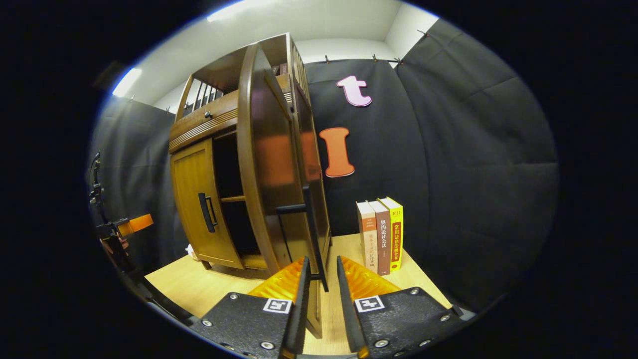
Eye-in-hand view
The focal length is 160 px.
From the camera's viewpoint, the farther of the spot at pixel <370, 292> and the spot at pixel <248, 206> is the spot at pixel <248, 206>.
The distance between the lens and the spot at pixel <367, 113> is 868 millimetres.
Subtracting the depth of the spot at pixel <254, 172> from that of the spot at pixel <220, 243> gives 352 millimetres.
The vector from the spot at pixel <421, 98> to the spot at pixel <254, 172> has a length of 1103 millimetres.
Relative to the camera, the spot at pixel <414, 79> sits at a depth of 712 millimetres.
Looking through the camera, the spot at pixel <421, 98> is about 730 millimetres away.
